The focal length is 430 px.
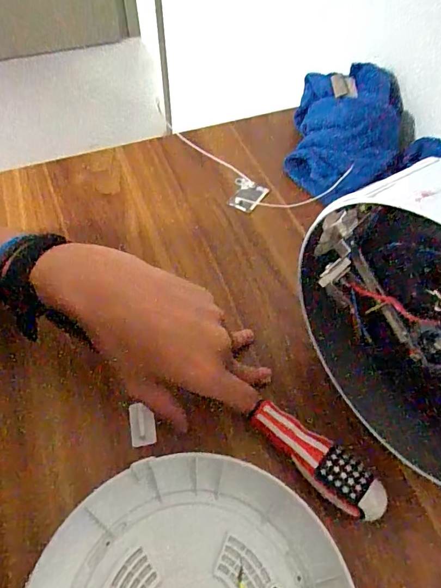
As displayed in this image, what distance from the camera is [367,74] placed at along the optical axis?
48.6 centimetres

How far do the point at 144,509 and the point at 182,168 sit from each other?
1.304ft

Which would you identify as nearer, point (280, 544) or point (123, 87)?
point (280, 544)

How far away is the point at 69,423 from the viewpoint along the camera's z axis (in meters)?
0.35

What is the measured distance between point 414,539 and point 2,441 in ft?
1.07

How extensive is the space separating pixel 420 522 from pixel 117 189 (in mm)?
494

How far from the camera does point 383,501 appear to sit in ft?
0.99

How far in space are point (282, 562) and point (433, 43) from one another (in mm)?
717

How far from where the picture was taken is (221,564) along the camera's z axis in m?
0.29

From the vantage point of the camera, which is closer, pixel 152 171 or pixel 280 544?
pixel 280 544

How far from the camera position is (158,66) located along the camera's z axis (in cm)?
41.9

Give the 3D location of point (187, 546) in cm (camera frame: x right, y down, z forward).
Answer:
(-2.4, 18.0, 30.4)

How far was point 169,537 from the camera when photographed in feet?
1.00

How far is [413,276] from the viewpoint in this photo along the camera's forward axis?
0.26m

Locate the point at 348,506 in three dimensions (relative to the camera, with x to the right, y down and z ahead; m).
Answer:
(0.089, 0.148, 0.298)

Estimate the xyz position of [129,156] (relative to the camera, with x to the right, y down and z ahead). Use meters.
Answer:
(-0.122, -0.184, 0.568)

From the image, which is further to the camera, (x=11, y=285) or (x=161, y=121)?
(x=161, y=121)

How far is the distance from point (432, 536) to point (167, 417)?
0.22m

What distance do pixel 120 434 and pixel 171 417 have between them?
0.153 feet

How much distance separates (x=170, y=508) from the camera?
31.6 centimetres

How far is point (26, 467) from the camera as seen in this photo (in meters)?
0.34

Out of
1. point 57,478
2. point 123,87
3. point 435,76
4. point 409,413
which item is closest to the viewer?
point 409,413

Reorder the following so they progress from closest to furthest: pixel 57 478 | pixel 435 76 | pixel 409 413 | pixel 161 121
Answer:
pixel 409 413 < pixel 57 478 < pixel 161 121 < pixel 435 76
